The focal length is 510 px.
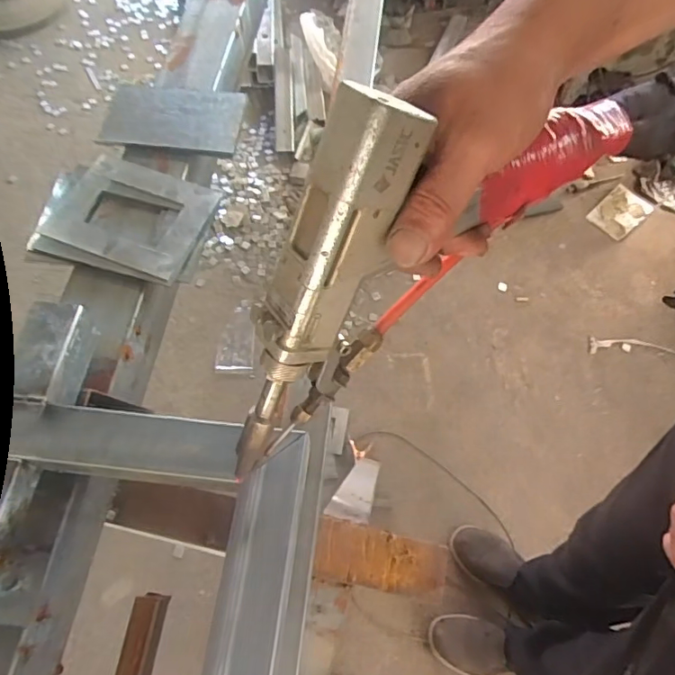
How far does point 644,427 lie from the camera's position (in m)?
1.263

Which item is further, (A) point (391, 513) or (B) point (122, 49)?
(B) point (122, 49)

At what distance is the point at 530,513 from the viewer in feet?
3.796

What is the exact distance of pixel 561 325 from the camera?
1.378 metres

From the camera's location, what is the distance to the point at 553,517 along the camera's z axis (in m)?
1.152

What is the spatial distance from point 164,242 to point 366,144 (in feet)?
1.163

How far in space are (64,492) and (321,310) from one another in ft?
0.957

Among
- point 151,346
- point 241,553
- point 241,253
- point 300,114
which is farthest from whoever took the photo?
point 300,114

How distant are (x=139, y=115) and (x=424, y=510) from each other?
3.152 feet

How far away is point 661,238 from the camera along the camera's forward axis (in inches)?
58.98

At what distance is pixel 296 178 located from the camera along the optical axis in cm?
157.1

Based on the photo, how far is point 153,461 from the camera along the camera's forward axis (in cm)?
34.5

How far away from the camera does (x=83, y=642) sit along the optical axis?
3.333 feet

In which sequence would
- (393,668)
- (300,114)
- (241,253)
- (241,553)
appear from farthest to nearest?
(300,114), (241,253), (393,668), (241,553)

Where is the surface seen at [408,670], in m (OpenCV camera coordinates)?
(0.142, 0.667, 1.026)

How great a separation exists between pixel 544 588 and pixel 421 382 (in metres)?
0.526

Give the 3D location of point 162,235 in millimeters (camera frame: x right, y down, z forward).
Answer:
(-177, -103, 517)

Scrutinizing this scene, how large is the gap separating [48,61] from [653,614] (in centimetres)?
219.0

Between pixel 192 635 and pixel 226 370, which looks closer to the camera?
pixel 192 635

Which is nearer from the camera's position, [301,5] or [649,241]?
[649,241]

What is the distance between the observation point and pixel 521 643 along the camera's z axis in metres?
0.933

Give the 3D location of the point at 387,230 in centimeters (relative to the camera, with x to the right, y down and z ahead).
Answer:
(2.4, -5.1, 24.4)

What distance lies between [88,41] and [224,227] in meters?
0.959
